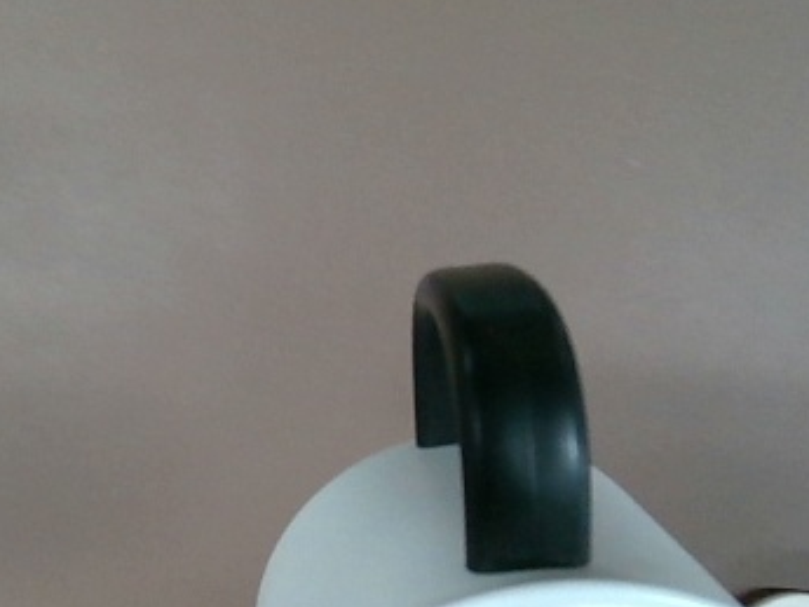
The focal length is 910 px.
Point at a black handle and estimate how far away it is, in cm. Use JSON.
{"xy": [495, 364], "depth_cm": 11.7}
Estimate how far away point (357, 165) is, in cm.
44.7
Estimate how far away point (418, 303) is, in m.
0.146
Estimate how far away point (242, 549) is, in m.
0.477
